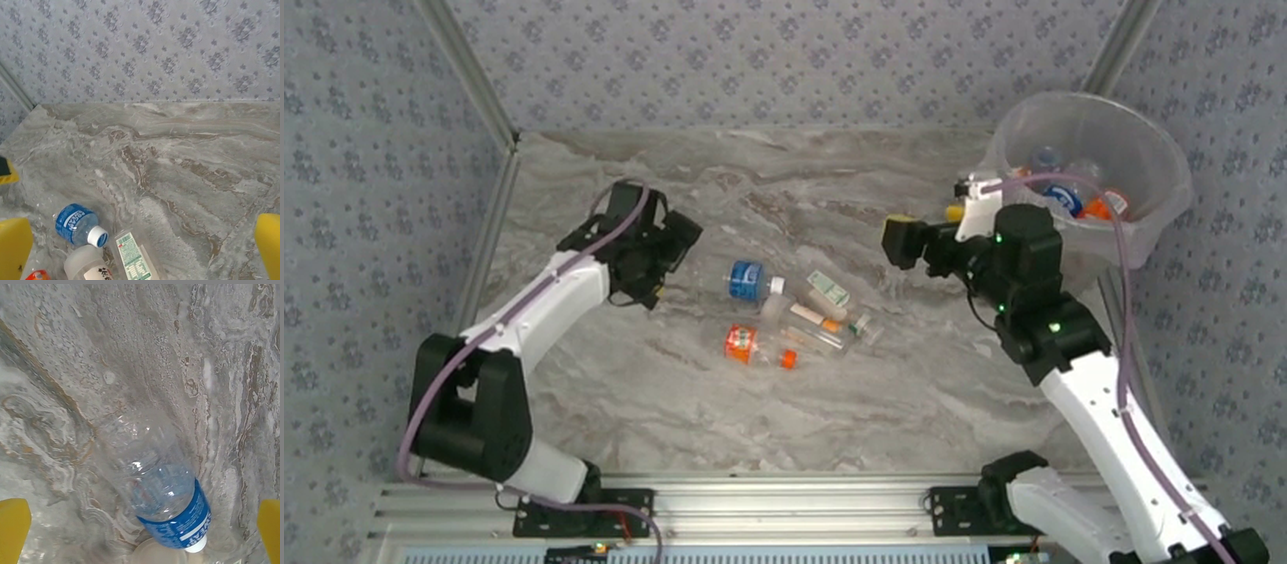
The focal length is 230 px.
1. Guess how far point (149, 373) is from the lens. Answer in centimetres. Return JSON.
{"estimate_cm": 20.8}
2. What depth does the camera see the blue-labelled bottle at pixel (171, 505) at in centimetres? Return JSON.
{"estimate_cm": 18.0}
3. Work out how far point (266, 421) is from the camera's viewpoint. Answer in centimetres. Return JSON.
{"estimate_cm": 32.9}
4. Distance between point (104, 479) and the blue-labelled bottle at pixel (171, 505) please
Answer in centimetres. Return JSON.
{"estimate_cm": 6.5}
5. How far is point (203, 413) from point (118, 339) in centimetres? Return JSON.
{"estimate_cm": 12.7}
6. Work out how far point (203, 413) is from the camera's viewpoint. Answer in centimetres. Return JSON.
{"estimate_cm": 25.6}
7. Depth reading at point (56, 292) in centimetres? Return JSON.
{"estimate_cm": 15.5}
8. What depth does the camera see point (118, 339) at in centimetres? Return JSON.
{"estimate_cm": 18.5}
